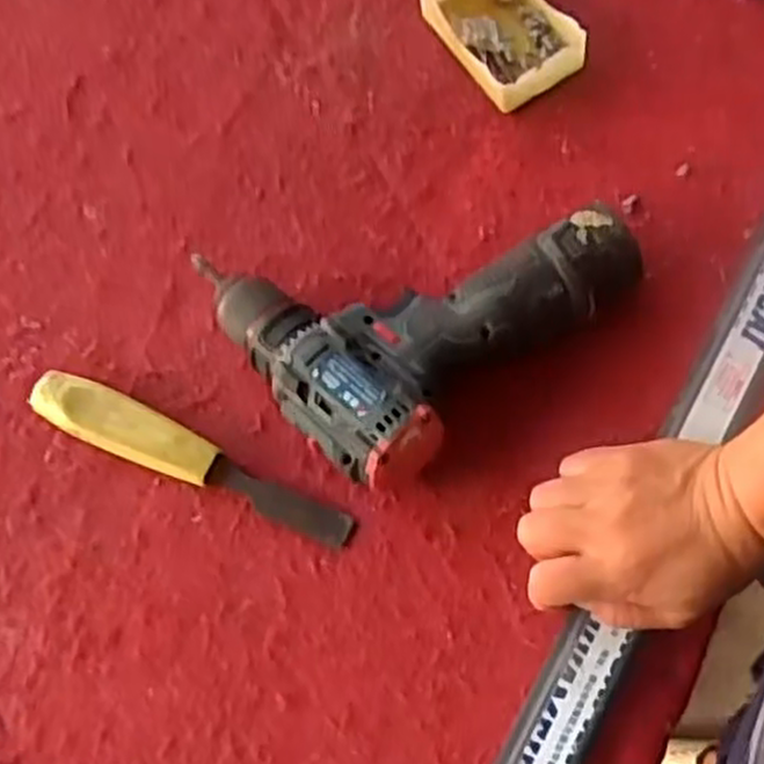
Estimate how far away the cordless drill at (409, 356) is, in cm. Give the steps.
Edges: (216, 325), (641, 268)
Real span ≈ 24.4 cm
Apparent span = √((641 − 216)² + (325 − 268)²) = 429 px
Focal length ≈ 880 px
Depth = focal length × real span / apparent span = 880 × 24.4 / 429 = 50.1 cm
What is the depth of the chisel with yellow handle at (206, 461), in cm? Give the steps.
Edges: (33, 383), (350, 542)
Real span ≈ 19.8 cm
Apparent span = √((350 − 33)² + (542 − 383)²) = 355 px
Depth = focal length × real span / apparent span = 880 × 19.8 / 355 = 49.1 cm
